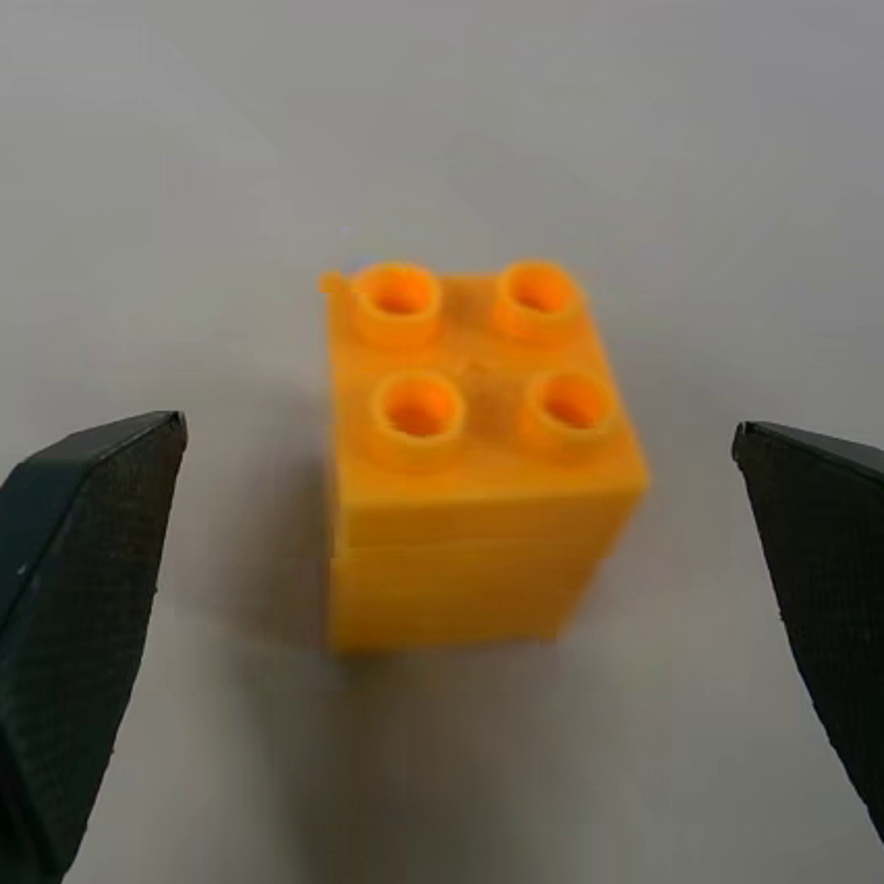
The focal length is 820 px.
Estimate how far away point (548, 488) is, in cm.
8.9
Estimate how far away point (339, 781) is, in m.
0.10
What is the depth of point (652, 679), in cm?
10.6
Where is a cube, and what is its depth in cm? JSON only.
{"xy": [474, 443], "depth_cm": 9.2}
